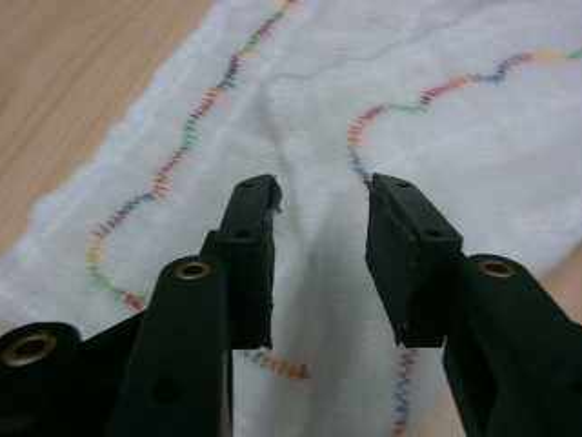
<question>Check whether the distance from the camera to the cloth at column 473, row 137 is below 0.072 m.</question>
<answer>no</answer>
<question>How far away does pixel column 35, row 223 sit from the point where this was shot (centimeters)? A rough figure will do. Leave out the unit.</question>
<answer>15</answer>
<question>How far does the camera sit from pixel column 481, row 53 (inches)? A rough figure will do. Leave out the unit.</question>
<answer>7</answer>
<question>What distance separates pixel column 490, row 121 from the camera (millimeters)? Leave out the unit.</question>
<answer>160</answer>
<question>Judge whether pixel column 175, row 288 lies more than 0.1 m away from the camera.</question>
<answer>no</answer>
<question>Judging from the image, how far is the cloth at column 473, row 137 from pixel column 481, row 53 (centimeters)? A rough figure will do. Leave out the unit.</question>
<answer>5</answer>
